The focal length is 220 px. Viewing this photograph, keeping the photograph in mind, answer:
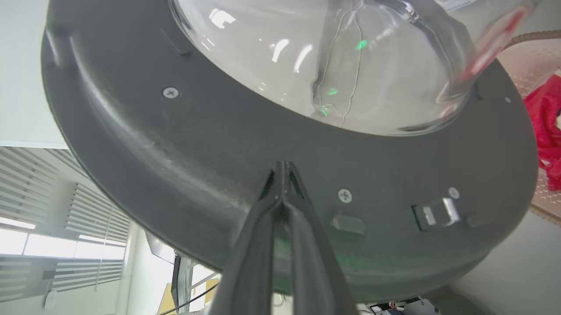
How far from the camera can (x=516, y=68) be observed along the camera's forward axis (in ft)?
1.205
